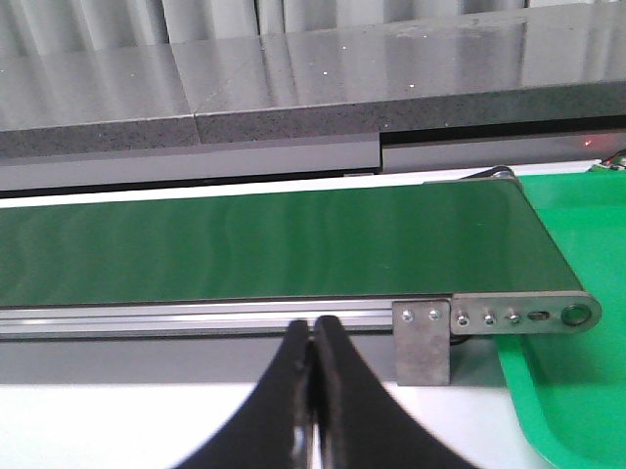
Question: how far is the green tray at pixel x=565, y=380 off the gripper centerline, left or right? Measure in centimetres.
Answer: right: 15.5 centimetres

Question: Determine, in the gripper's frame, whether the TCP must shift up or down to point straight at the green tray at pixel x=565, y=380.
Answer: down

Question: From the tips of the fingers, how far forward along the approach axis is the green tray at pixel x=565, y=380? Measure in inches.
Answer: 6.0 inches

